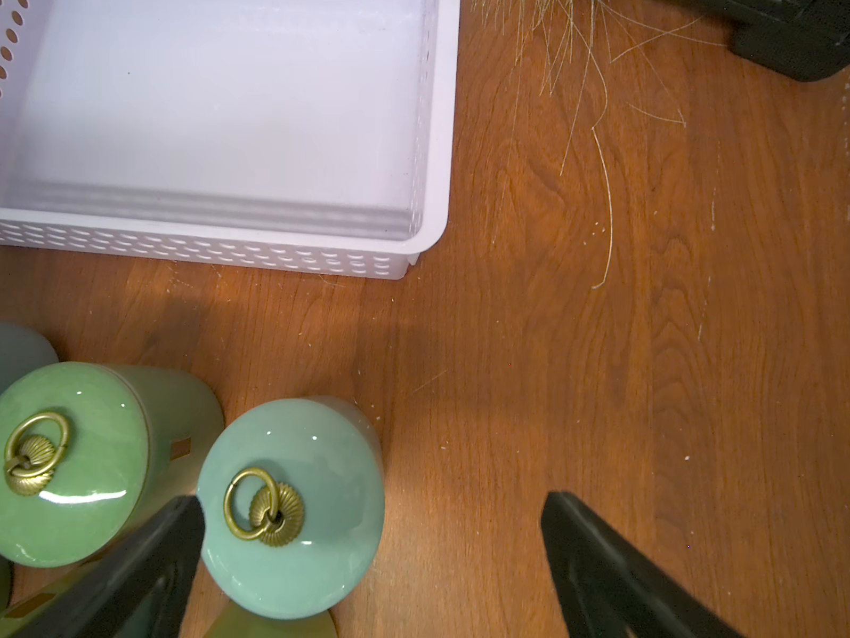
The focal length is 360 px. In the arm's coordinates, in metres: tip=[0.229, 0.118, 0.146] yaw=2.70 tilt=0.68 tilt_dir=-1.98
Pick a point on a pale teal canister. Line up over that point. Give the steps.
Pale teal canister: pixel (308, 441)
Going straight down, the gripper lands at: (381, 473)
Gap right in the picture ≈ -0.031 m
Gap up in the picture ≈ 0.013 m
Picture right, in the arm's axes = (cos(yaw), sin(yaw)) = (cos(2.70), sin(2.70)) = (-0.904, 0.427)
Picture up, in the arm's axes = (-sin(yaw), cos(yaw)) = (-0.427, -0.904)
Move = gap right * picture right + gap up * picture up = -0.031 * (-0.904, 0.427) + 0.013 * (-0.427, -0.904) = (0.022, -0.025) m
New position = tip + move = (0.229, 0.118) + (0.022, -0.025) = (0.251, 0.093) m
Distance to move = sqrt(0.022^2 + (-0.025)^2) = 0.033 m
Lined up to begin with (within 0.02 m)? 0.033 >= 0.02, so no
